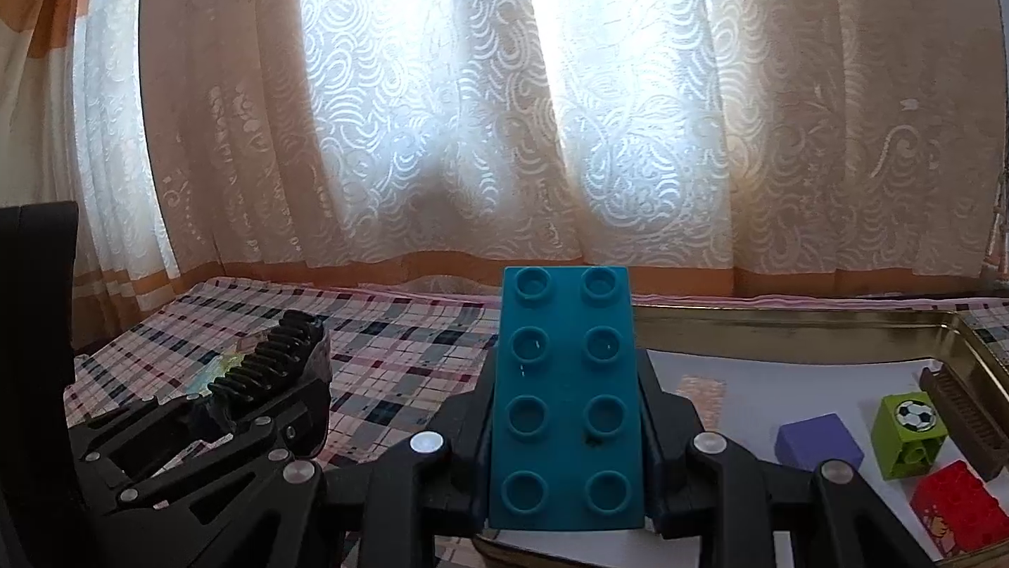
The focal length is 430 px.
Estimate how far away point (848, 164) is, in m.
0.319
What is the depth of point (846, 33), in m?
0.274
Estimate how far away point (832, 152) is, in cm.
32.0
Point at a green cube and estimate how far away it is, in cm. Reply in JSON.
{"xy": [908, 432], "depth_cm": 15.3}
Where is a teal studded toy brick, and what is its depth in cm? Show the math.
Pixel: (568, 400)
Edges: (494, 398), (638, 398)
Span in pixels = 638 - 494 = 144 px
Physical span ≈ 3.1 cm
Distance from the camera = focal length × physical span / span in pixels = 430 × 3.1 / 144 = 9.3 cm
